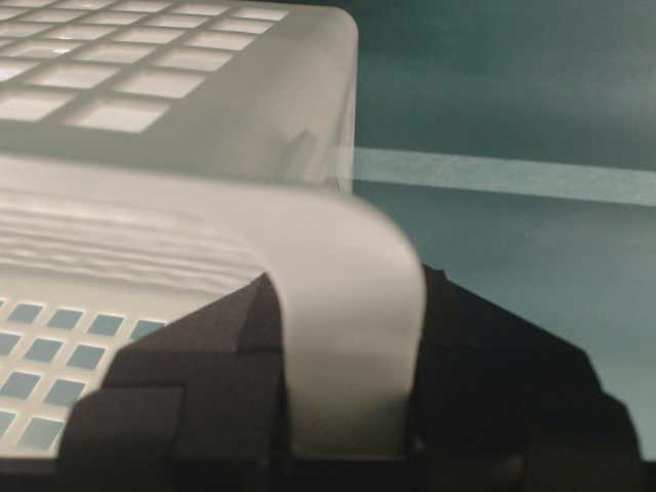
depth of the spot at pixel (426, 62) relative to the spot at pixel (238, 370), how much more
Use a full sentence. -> Measured from the camera, the spot at pixel (426, 62) sits behind the spot at pixel (238, 370) by 9.9cm.
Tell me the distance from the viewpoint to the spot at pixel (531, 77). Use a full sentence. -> Relative to the camera, the spot at pixel (531, 77) sits at a depth of 19.0cm.
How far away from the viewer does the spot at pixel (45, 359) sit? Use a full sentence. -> The spot at pixel (45, 359) lies at roughly 23.6cm from the camera.
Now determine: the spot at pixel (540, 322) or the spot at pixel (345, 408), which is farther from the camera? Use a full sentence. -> In this photo, of the spot at pixel (540, 322) and the spot at pixel (345, 408), the more distant one is the spot at pixel (540, 322).
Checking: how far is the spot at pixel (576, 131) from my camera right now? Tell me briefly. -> The spot at pixel (576, 131) sits 19.7cm from the camera.
